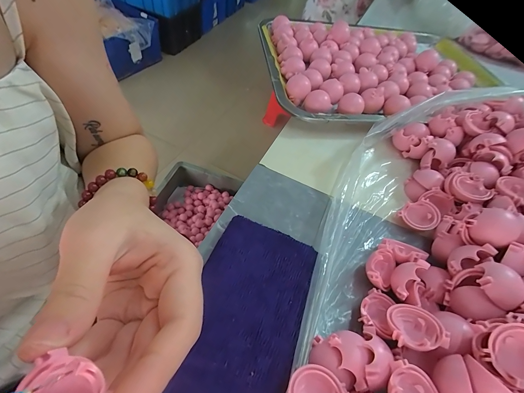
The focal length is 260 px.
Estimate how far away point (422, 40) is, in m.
0.36
